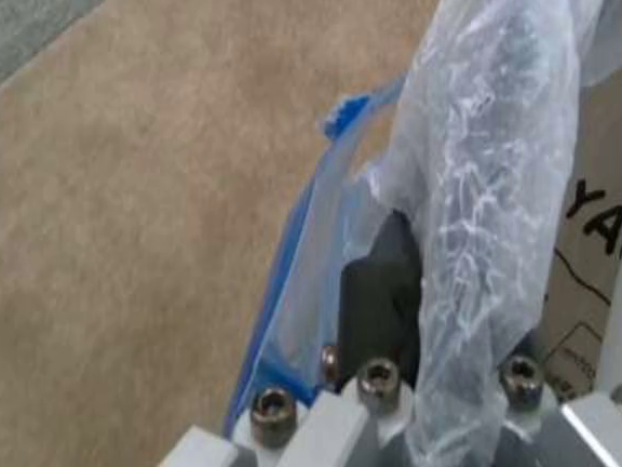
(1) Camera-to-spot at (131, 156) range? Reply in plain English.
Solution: The z-distance from the camera to the spot at (131, 156) is 21.5 inches.
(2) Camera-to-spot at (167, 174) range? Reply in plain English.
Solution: The z-distance from the camera to the spot at (167, 174) is 21.2 inches.
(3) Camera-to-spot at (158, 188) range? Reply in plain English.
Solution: The z-distance from the camera to the spot at (158, 188) is 20.9 inches.
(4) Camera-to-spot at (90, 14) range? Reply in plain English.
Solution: The z-distance from the camera to the spot at (90, 14) is 25.4 inches.
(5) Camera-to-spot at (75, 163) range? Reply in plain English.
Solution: The z-distance from the camera to the spot at (75, 163) is 20.9 inches.
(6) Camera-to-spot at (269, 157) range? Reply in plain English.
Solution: The z-distance from the camera to the spot at (269, 157) is 22.5 inches.
